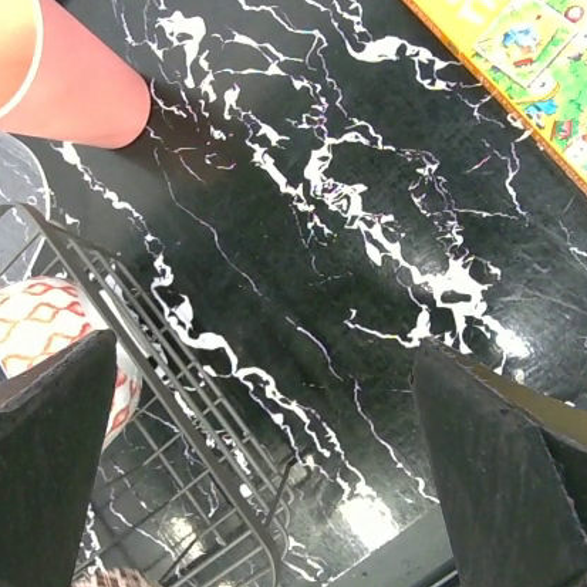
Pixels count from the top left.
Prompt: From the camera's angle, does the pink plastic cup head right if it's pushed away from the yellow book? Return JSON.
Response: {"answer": "no"}

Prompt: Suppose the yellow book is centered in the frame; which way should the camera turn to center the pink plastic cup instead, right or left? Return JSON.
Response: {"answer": "left"}

